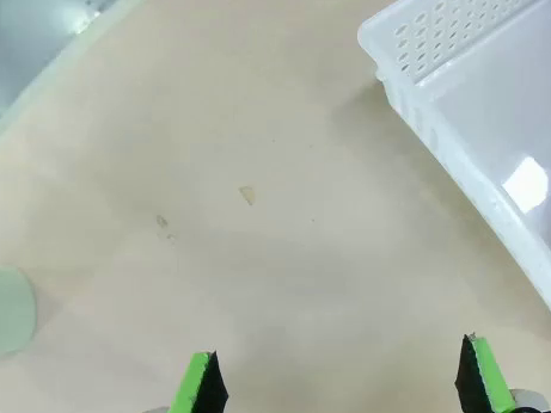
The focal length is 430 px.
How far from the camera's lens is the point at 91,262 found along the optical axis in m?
0.28

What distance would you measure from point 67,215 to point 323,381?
0.704 feet

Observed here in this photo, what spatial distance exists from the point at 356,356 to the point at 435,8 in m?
0.19

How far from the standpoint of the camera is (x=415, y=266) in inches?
9.09

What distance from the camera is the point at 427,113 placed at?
0.17 meters

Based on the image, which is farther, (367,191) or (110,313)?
(110,313)

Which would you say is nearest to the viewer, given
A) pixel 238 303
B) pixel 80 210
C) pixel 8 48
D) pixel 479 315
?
pixel 479 315

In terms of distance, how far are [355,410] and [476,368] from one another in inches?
5.36

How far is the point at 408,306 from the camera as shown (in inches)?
8.99

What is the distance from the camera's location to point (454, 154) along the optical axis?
16.9cm

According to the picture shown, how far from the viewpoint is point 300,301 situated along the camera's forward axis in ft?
0.80

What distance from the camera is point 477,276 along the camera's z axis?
0.725 ft

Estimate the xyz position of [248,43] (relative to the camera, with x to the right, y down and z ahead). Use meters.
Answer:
(-0.020, -0.112, 0.283)

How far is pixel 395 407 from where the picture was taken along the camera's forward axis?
22.0cm

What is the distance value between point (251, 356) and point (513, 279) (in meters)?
0.16

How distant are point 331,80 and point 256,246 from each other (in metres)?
0.11

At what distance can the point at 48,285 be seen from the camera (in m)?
0.29

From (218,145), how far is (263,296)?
0.10 meters

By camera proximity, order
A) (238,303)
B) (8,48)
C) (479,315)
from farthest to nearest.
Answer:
(8,48), (238,303), (479,315)

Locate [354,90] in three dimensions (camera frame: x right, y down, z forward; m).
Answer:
(0.048, -0.072, 0.258)

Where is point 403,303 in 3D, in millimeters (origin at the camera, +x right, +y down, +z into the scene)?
(71, 54, 229)

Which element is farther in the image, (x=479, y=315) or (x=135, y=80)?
(x=135, y=80)

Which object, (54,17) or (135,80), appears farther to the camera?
(54,17)
